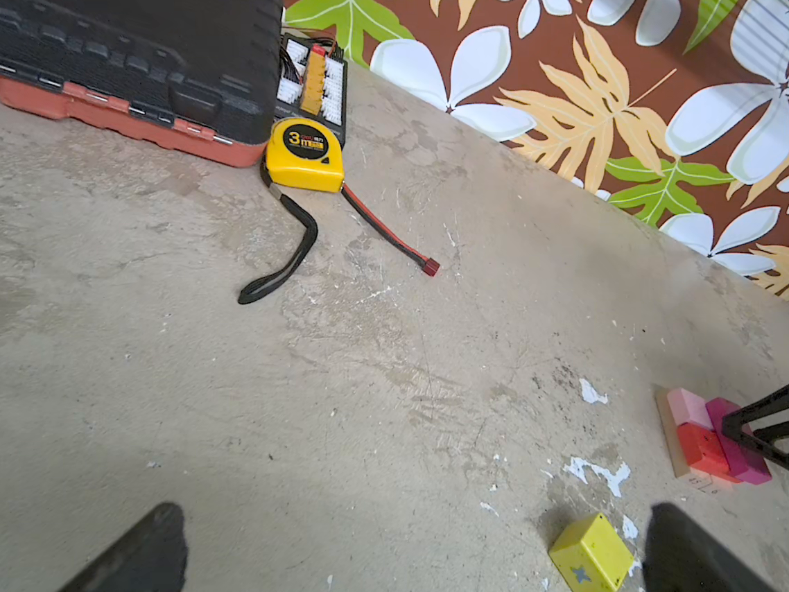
how wide would u say the yellow tape measure is
[a] 5.5 cm
[b] 10.6 cm
[c] 20.3 cm
a
Tell me which of the yellow tape measure and the yellow brick at (591, 554) is more distant from the lens.
[a] the yellow brick
[b] the yellow tape measure
b
